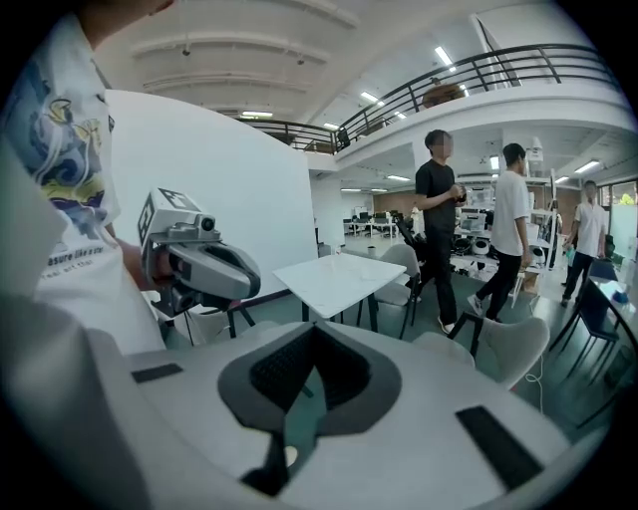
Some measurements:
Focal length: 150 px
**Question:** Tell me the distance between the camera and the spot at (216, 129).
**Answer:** 1.35 m

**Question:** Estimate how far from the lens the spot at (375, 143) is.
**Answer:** 2.83 m

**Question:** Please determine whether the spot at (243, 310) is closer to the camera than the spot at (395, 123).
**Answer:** yes

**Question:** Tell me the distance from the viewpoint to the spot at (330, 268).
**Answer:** 1.11 m

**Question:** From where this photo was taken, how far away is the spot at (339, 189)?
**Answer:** 5.79 m

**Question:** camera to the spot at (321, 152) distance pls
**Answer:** 4.24 m

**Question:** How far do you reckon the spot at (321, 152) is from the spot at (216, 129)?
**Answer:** 3.59 m

